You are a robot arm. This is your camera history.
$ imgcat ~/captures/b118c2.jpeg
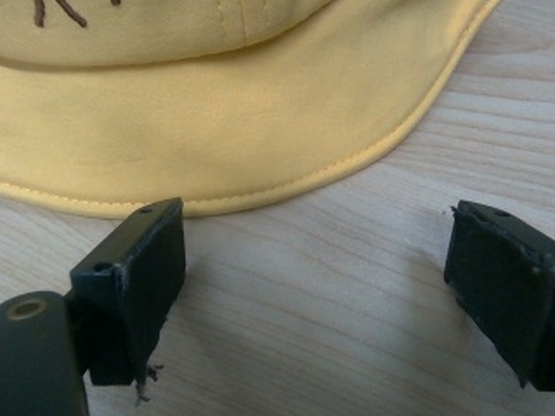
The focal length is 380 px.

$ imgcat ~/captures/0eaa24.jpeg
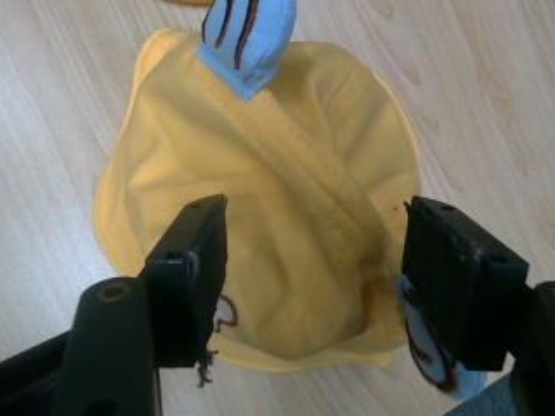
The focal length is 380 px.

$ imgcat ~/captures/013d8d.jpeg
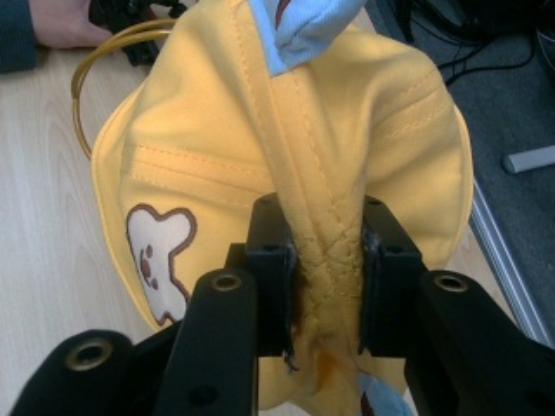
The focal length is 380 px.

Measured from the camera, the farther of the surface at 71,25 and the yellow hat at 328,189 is the surface at 71,25.
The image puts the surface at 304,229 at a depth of 8.8 cm.
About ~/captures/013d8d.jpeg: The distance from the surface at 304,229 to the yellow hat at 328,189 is 1.1 cm.
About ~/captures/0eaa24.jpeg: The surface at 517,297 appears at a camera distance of 7.0 cm.
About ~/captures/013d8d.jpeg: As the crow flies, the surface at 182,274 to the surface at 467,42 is 179.8 cm.
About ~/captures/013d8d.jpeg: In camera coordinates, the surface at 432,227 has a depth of 15.4 cm.
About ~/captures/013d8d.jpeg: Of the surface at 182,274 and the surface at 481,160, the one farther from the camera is the surface at 481,160.
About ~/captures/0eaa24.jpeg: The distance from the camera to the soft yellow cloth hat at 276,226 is 11.6 cm.
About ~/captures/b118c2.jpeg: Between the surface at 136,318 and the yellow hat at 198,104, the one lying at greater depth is the yellow hat at 198,104.
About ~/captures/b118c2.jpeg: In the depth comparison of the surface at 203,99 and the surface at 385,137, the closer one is the surface at 203,99.
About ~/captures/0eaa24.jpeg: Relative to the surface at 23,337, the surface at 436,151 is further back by 5.9 cm.
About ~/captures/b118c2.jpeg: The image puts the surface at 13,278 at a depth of 10.4 cm.
